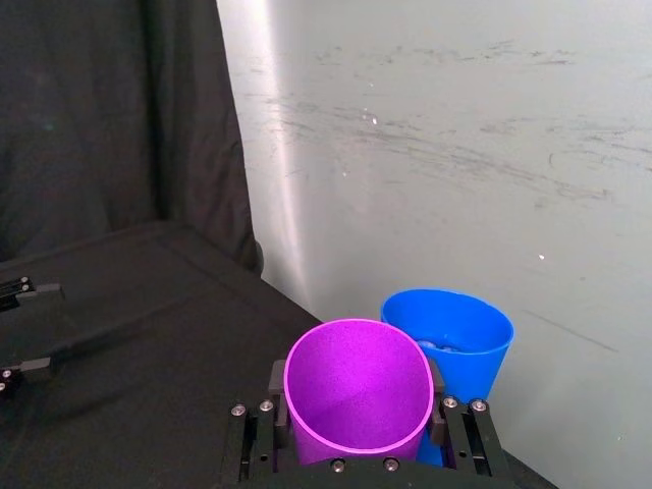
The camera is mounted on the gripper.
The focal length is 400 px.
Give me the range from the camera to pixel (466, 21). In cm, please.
51 cm or so.
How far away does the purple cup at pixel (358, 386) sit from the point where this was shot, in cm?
17 cm, roughly.
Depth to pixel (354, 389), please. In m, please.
0.17 m or so.
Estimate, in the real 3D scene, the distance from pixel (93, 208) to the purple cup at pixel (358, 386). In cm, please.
Looks like 74 cm.
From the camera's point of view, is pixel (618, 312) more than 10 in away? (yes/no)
Yes.
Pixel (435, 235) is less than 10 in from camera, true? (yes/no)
No.
